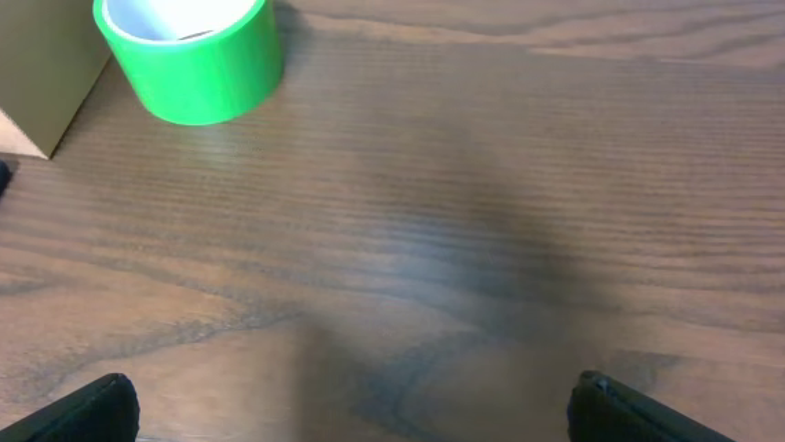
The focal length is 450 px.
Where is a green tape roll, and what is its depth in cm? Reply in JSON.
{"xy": [194, 47], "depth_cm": 20.6}
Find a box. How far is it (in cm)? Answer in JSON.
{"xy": [8, 54], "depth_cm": 20.3}
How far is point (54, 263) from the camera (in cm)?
20.6
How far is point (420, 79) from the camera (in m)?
0.26
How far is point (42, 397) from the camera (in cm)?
17.8
